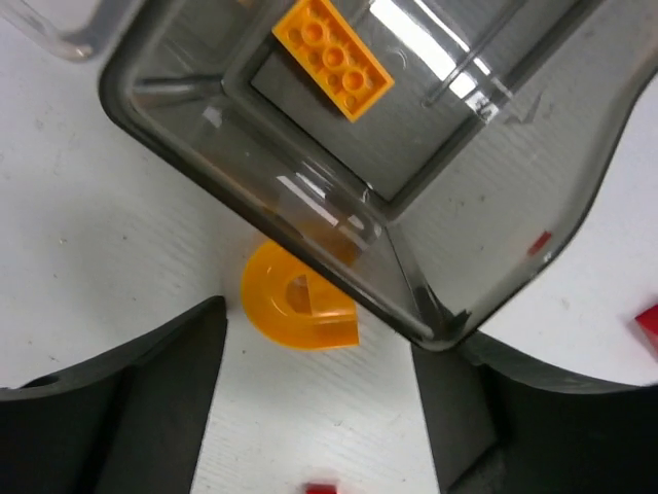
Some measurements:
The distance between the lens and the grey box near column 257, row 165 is 9.1 cm.
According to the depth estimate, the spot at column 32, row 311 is 15.2 cm from the camera.
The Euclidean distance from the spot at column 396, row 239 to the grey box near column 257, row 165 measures 6.0 cm.
